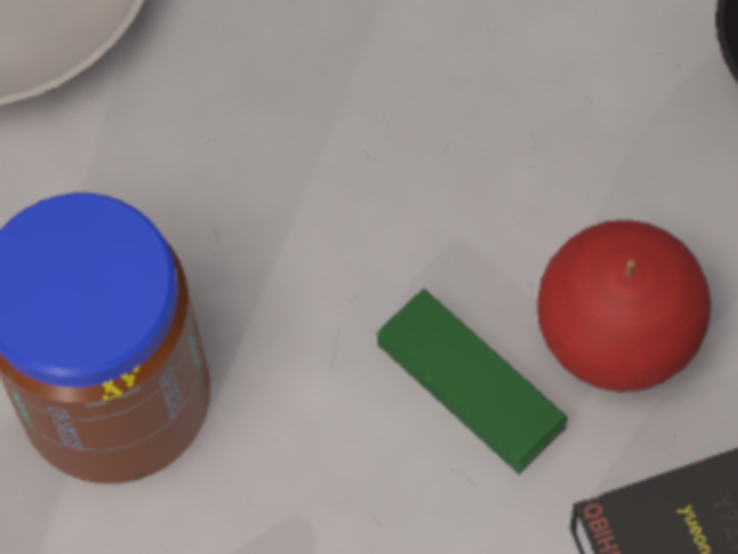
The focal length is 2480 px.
Is point x=483, y=74 farther from the camera than the jar at x=95, y=336, or is it the other way around?
A: the jar at x=95, y=336 B: point x=483, y=74
B
How much distance separates the camera from the block at x=472, y=380?
A: 202 cm B: 95 cm C: 428 cm
B
Say the depth of point x=313, y=442.
A: 96 cm B: 369 cm C: 189 cm D: 49 cm
A
what depth is point x=10, y=332 at
A: 36 cm B: 55 cm C: 86 cm D: 23 cm
C
From this vantage point, how far off is point x=417, y=378?
A: 97 cm B: 59 cm
A
